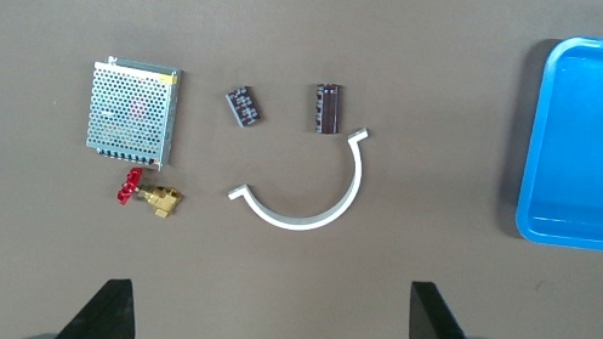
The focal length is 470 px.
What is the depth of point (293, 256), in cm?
65.3
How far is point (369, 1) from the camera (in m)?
0.592
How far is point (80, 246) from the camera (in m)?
0.662
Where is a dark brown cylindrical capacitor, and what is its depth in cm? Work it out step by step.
Location: (328, 92)
Opposite edges: (327, 133), (328, 84)
Size in the image = sqrt((328 - 327)**2 + (133 - 84)**2) = 49 px
Real size ~ 6.1 cm
Depth = focal length * real size / size in the image = 470 * 6.1 / 49 = 58.5 cm
